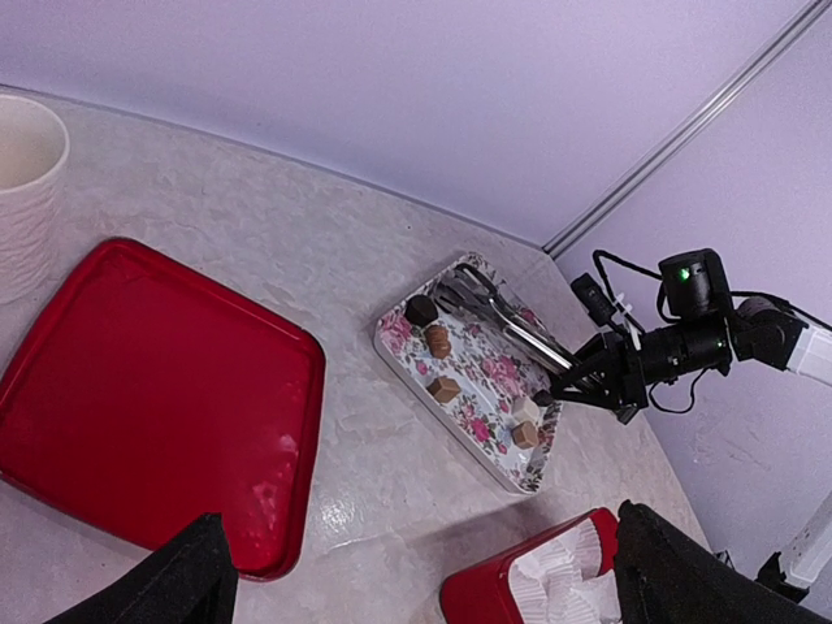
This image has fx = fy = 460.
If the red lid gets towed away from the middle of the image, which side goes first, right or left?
Left
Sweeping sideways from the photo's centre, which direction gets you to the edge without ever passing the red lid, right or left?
Right
